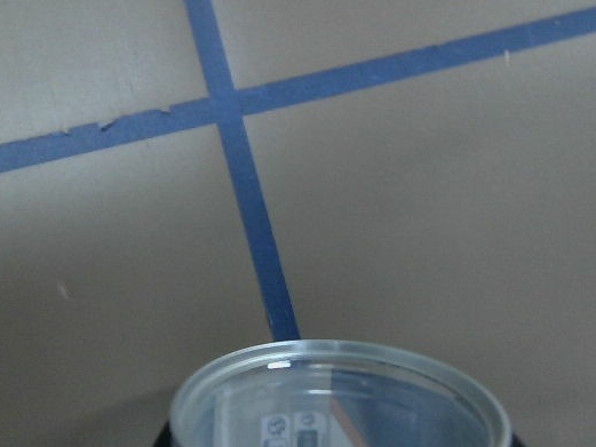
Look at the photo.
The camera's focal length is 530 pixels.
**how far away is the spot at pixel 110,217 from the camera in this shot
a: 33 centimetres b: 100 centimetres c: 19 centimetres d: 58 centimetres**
c: 19 centimetres

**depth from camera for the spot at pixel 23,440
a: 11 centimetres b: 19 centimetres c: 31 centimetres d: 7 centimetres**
b: 19 centimetres

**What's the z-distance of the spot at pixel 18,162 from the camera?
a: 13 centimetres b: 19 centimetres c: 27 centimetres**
b: 19 centimetres

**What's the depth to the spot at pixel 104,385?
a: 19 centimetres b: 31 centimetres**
a: 19 centimetres

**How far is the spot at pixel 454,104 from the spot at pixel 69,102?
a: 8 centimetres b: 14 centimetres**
b: 14 centimetres

